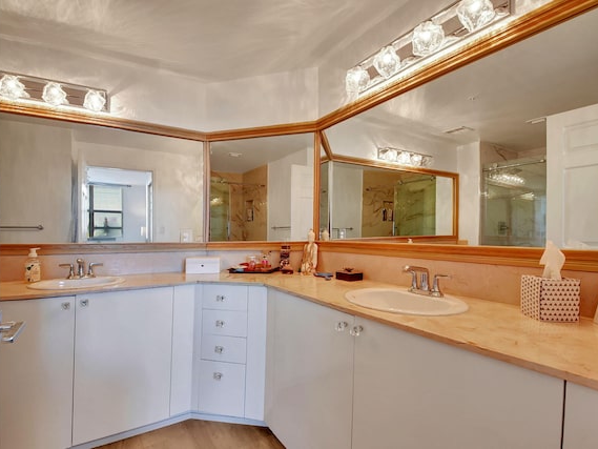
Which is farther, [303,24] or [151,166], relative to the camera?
[151,166]

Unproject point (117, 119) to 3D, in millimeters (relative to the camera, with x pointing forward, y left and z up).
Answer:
(1922, 1217, 702)

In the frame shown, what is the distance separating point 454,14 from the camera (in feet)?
4.28

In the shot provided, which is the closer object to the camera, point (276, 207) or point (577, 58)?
point (577, 58)

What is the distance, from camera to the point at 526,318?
100cm

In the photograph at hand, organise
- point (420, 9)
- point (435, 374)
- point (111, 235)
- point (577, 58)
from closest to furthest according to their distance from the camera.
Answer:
1. point (435, 374)
2. point (577, 58)
3. point (420, 9)
4. point (111, 235)

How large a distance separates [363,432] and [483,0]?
173 cm

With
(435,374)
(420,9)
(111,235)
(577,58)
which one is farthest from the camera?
(111,235)

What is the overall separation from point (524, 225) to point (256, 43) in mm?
1700

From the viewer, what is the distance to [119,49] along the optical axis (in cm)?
180

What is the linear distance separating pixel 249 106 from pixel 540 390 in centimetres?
217

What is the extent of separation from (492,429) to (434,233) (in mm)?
904

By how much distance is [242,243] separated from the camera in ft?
7.19

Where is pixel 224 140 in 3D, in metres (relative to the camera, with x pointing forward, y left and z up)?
(2.22, 0.57, 0.64)

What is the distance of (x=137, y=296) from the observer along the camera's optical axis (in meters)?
1.57

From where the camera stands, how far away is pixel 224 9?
4.95 ft

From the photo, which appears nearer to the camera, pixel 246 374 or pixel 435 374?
pixel 435 374

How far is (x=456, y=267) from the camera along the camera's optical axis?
135 centimetres

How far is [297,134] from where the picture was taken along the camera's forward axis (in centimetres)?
219

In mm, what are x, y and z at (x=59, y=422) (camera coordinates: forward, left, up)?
(1390, 1169, -963)

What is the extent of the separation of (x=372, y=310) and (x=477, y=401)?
40 centimetres

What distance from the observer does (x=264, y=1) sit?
4.83 ft

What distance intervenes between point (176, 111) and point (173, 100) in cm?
8
